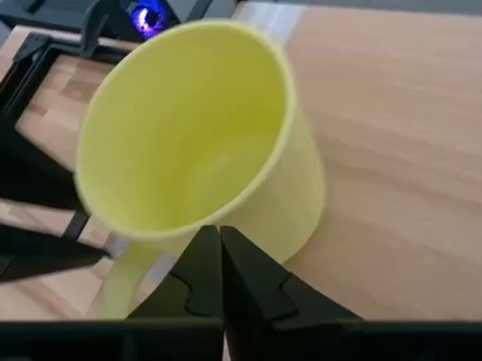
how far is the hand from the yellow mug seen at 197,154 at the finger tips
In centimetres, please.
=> 9.0
